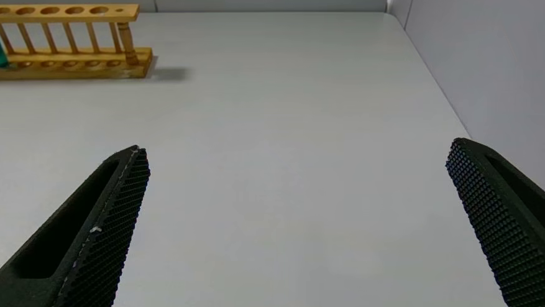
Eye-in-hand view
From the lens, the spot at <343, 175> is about 424 millimetres away.
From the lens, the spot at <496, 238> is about 100 millimetres away.
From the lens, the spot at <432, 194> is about 412 millimetres away.
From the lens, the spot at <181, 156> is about 425 millimetres away.
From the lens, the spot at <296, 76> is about 595 millimetres away.
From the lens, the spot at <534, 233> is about 87 millimetres away.
